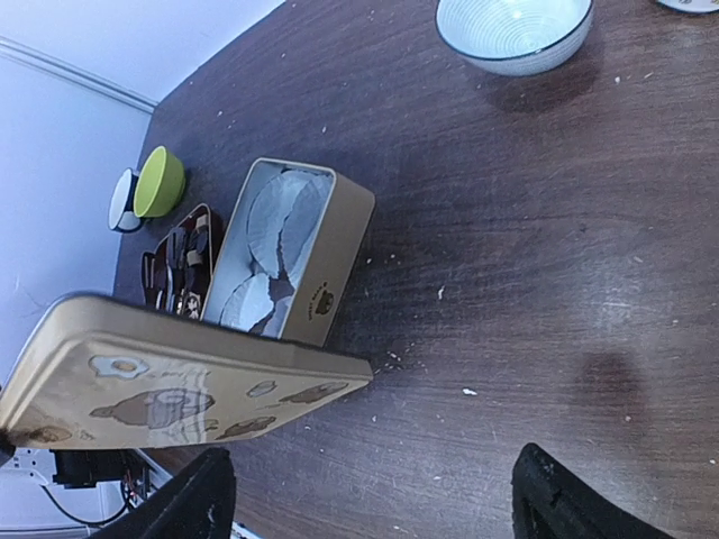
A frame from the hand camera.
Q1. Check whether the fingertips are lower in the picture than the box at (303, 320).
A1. yes

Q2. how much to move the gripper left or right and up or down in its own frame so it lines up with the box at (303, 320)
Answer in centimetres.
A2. 4.7 cm to the left; 6.0 cm down

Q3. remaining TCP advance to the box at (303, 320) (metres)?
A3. 0.176 m

